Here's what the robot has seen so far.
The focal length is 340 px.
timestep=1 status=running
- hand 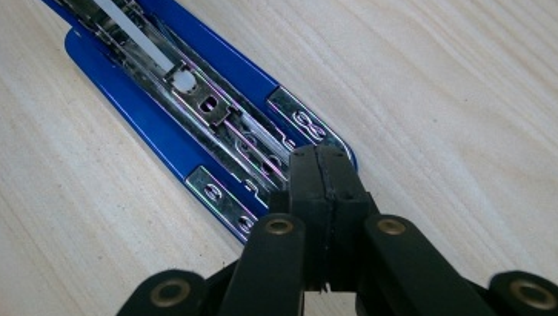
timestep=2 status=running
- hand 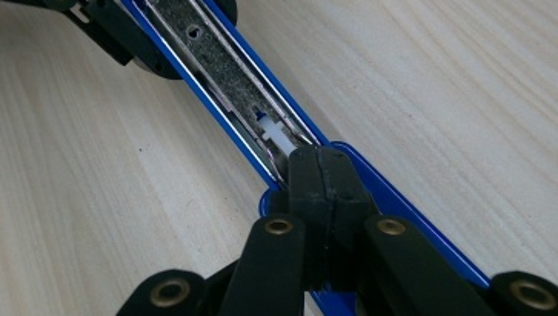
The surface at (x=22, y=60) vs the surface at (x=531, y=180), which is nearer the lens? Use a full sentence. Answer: Of the surface at (x=22, y=60) and the surface at (x=531, y=180), the lower depth value goes to the surface at (x=531, y=180).
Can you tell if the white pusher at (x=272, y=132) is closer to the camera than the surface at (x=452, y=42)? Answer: Yes
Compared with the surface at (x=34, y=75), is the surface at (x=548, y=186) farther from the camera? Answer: No
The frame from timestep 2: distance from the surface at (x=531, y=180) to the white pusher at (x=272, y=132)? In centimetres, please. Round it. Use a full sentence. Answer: The straight-line distance between the surface at (x=531, y=180) and the white pusher at (x=272, y=132) is 11 centimetres.
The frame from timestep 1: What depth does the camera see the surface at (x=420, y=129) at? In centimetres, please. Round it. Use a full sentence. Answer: The surface at (x=420, y=129) lies at roughly 14 centimetres from the camera.
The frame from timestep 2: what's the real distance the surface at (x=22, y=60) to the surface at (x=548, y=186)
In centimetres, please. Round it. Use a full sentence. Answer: The Euclidean distance from the surface at (x=22, y=60) to the surface at (x=548, y=186) measures 27 centimetres.
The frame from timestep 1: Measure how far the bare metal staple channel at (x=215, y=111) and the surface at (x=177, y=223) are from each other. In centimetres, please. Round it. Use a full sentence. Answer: The 3D distance between the bare metal staple channel at (x=215, y=111) and the surface at (x=177, y=223) comes to 5 centimetres.
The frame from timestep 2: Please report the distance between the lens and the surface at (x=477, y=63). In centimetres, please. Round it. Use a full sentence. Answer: The surface at (x=477, y=63) appears at a camera distance of 15 centimetres.
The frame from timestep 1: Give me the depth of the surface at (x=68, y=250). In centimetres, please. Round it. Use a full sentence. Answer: The surface at (x=68, y=250) appears at a camera distance of 14 centimetres.
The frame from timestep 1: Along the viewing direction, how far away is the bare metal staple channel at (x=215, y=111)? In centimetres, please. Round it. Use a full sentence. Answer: Looking through the camera, the bare metal staple channel at (x=215, y=111) is about 13 centimetres away.
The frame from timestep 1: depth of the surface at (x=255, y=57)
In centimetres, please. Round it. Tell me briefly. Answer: The surface at (x=255, y=57) is at a depth of 15 centimetres.
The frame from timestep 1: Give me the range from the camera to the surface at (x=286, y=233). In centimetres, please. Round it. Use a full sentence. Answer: The range from the camera to the surface at (x=286, y=233) is 7 centimetres.
